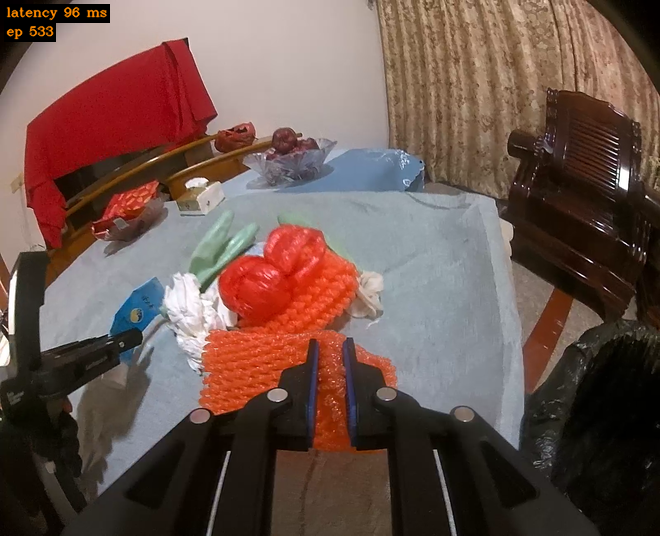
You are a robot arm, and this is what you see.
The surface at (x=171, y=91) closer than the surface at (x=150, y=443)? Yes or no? no
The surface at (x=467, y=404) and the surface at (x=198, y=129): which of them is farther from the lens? the surface at (x=198, y=129)
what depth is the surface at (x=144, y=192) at 58.0 centimeters
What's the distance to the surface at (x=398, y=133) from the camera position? 211.5 centimeters
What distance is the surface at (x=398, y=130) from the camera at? 210.0 centimeters
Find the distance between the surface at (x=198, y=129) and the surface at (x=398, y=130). 185.2 centimeters
